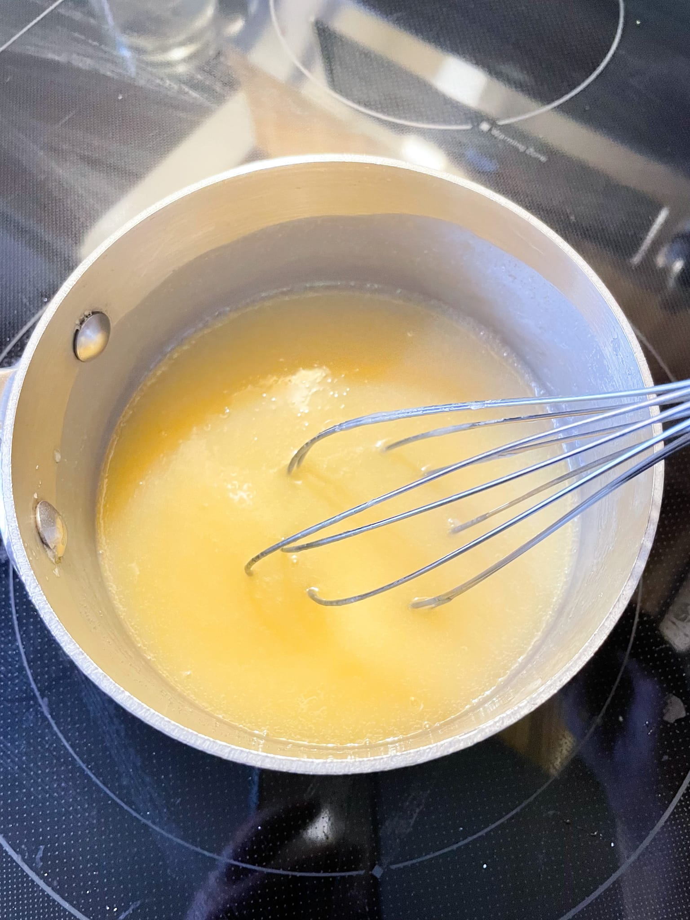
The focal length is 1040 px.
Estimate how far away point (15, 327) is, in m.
0.324
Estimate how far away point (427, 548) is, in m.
0.320
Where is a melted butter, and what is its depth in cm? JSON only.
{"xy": [248, 504], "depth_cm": 32.3}
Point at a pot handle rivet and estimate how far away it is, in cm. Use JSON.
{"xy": [50, 530], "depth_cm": 27.6}
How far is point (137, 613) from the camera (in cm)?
30.8
